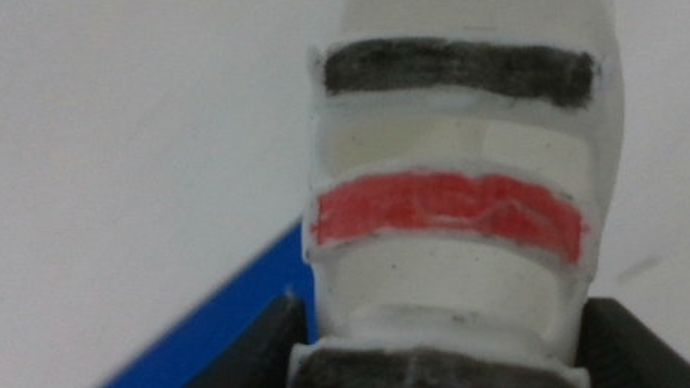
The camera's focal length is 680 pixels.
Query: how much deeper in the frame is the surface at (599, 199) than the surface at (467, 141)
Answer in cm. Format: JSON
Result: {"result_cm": 10.2}
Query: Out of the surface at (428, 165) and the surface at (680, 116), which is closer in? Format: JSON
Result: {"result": "surface at (428, 165)"}
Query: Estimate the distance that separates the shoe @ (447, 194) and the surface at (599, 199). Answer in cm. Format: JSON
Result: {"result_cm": 12.0}
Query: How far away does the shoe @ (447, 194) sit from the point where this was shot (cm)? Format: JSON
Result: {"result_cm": 8.7}
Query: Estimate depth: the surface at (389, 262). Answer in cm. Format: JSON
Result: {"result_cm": 8.9}
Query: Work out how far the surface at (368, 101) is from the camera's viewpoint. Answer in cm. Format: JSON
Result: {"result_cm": 9.2}
